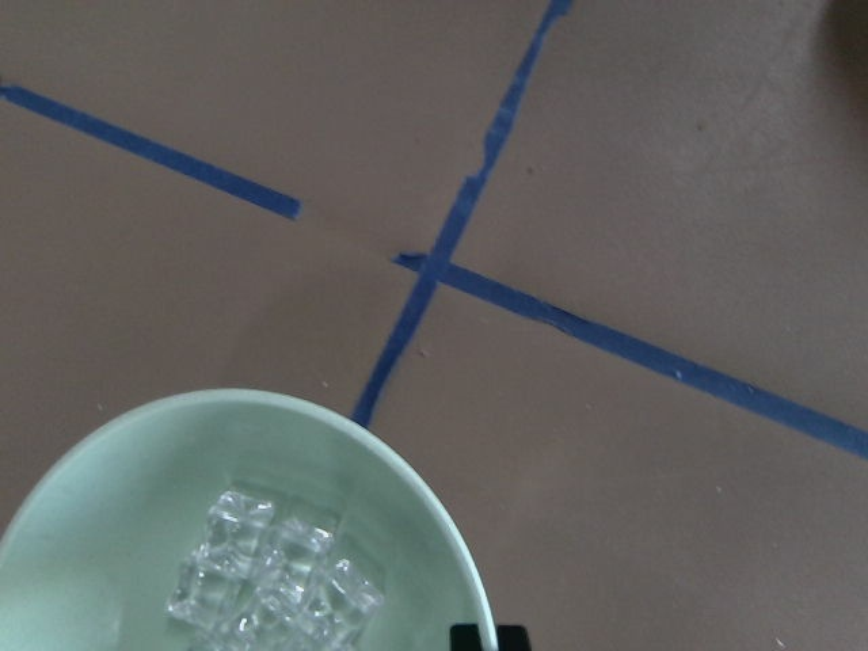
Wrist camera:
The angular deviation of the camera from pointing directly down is 13°.
